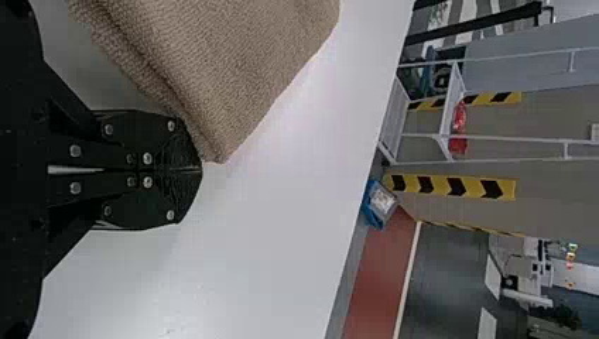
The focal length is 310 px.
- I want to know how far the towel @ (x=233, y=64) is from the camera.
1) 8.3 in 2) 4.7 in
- 1)
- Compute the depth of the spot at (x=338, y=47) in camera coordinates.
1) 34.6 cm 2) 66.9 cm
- 1)
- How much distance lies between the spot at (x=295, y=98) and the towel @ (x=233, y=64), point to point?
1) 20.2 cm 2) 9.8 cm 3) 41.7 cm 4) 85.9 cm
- 2)
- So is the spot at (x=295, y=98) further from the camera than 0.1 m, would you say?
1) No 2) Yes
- 2)
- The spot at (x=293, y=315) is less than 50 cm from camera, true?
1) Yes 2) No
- 1)
